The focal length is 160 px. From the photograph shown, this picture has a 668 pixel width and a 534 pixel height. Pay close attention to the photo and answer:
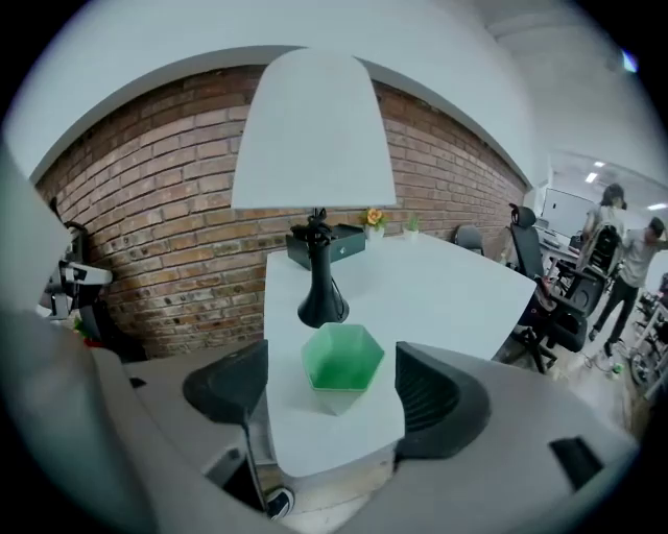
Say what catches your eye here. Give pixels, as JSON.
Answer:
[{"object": "green hexagonal cup", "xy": [341, 359]}]

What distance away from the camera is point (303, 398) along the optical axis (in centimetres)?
15.8

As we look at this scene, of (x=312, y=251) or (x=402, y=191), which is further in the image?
(x=402, y=191)

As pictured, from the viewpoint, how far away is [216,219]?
48.6 centimetres

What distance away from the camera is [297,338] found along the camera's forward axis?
0.797 feet

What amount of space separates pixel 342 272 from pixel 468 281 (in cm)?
36.1

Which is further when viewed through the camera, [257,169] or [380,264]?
[380,264]

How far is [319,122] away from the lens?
0.347ft

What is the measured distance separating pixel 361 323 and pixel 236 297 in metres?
0.592

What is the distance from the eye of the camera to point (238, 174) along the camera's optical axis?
0.132 meters

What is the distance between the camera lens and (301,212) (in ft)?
1.912

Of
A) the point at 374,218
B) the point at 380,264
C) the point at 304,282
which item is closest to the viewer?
the point at 304,282

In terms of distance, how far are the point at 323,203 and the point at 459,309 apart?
349mm

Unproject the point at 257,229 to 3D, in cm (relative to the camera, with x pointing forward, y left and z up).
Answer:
(55.3, 27.7, 13.6)

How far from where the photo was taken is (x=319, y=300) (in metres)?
0.270

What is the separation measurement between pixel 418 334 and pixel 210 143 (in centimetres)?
78.0

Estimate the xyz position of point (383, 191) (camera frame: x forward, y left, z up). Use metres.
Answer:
(0.136, -0.049, 0.070)

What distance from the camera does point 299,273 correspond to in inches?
17.22
